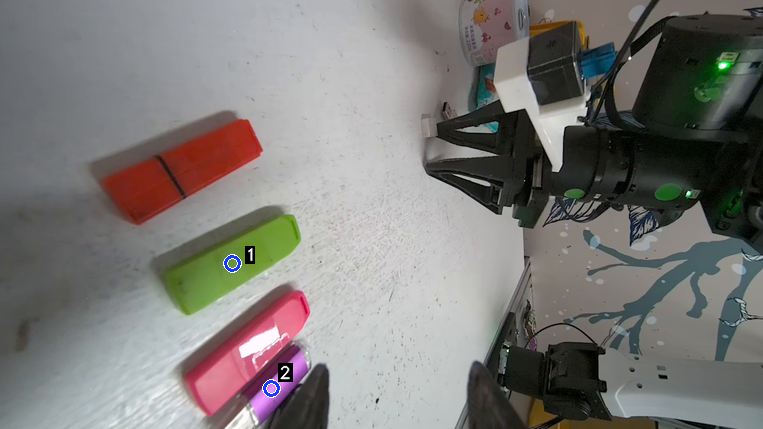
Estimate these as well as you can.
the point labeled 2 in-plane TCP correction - 2.4 inches left; 2.0 inches down
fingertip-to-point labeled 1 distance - 3.2 inches
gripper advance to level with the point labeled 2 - 1.1 inches
